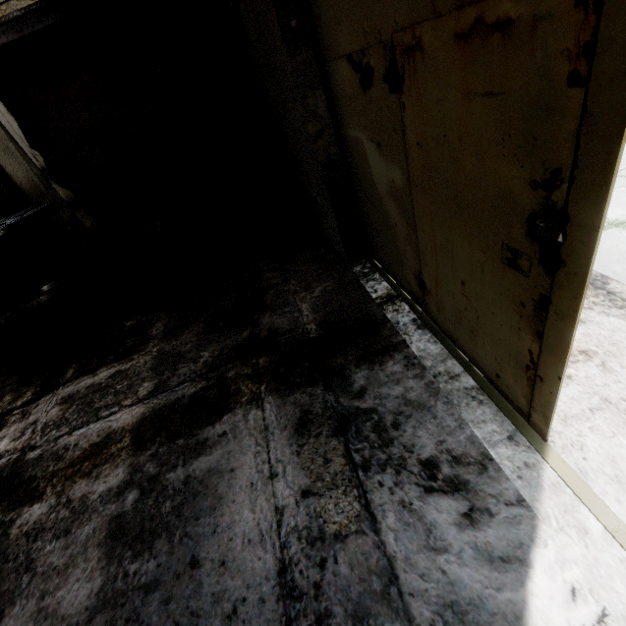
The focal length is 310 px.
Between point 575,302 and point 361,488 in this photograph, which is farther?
point 361,488

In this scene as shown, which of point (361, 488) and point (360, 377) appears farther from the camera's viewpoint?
point (360, 377)

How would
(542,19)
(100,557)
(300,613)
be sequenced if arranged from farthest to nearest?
(100,557), (300,613), (542,19)

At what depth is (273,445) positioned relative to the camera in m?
2.44

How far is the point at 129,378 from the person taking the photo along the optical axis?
3.74 m

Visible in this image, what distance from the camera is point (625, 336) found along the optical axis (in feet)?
8.15

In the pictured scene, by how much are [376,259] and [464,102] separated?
2484 millimetres

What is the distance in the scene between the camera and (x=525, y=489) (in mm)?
1737

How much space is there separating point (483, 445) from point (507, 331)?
2.47 ft

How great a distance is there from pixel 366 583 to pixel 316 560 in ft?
0.96

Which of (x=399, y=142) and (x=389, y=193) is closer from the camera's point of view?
(x=399, y=142)

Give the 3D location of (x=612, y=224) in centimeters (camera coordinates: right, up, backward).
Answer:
(352, 104, -370)

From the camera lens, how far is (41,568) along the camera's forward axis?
2285 millimetres

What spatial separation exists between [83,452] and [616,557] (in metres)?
3.98

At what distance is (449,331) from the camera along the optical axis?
101 inches

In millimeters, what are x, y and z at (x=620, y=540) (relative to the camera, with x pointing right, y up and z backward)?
(1431, -1060, -1461)

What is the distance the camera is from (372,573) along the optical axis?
1.67m

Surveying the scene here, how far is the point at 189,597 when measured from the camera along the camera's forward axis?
185cm

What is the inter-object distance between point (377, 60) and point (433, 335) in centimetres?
204

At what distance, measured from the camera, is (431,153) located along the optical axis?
1.78 metres

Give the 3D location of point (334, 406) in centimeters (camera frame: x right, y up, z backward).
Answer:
(18, -75, -254)

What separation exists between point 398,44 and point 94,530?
3796 mm

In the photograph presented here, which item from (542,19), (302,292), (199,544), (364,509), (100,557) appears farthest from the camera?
(302,292)
